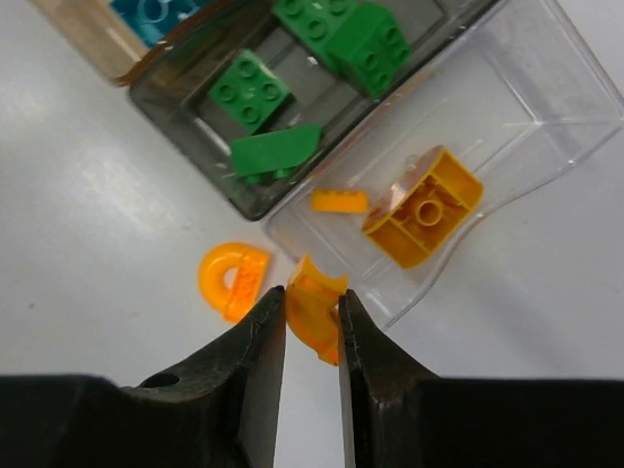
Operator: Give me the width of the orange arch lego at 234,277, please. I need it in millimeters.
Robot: about 39 millimeters
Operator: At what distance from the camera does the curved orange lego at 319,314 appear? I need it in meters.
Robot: about 0.116 meters
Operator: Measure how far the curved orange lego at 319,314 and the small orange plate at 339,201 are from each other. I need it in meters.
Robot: about 0.144 meters
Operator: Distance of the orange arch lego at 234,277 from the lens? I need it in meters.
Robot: about 0.273 meters
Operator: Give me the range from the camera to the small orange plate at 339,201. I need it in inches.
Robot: about 10.0 inches
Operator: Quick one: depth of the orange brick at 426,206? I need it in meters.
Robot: about 0.232 meters
